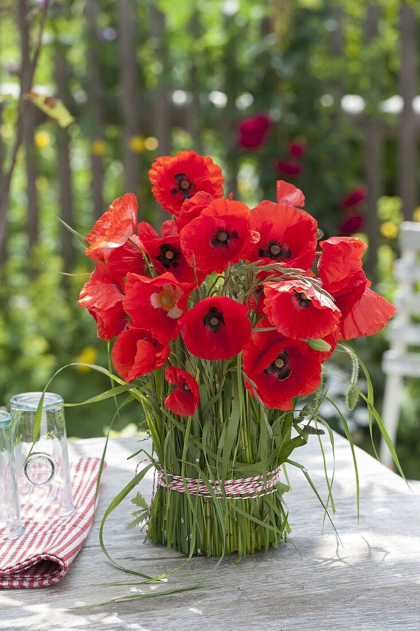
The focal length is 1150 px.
### What's the biggest dimension of the clear glass at pixel [43, 455]?
126 millimeters.

### For this image, determine the depth of the clear glass at pixel [43, 455].
1162 millimeters.

### From this vantage point, how far off is the bouquet of red poppies?
987 millimeters.

### Exceeds 520 millimeters in width: the bouquet of red poppies? Return a boolean.
False

### Jaw opening for the red poppy flower at pixel [280, 368]?
71 millimeters.

### how far away is the red poppy flower at pixel [280, 368] from the camera in this shot
1013 millimeters.

### How long is the bouquet of red poppies, measured along its longest visible side?
356 millimeters.

